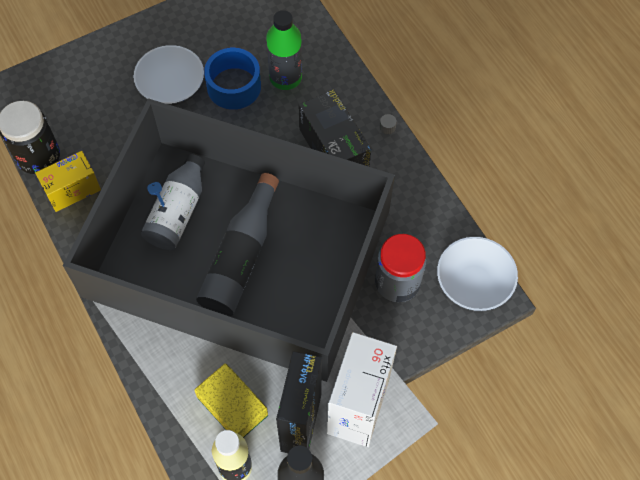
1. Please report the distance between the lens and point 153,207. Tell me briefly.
Somewhere near 5.0 ft.
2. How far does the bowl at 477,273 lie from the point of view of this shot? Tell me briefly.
About 5.0 ft from the camera.
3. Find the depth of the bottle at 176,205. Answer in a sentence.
The camera is 4.9 ft from the bottle at 176,205.
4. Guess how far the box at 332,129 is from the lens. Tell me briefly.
Estimated at 5.1 ft.
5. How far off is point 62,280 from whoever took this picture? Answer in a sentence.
Point 62,280 sits about 7.2 ft away.
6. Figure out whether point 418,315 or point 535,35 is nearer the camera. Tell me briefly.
Should be point 418,315.
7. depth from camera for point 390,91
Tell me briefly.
Around 7.9 ft.
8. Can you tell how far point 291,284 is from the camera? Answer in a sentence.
The depth is 4.9 ft.
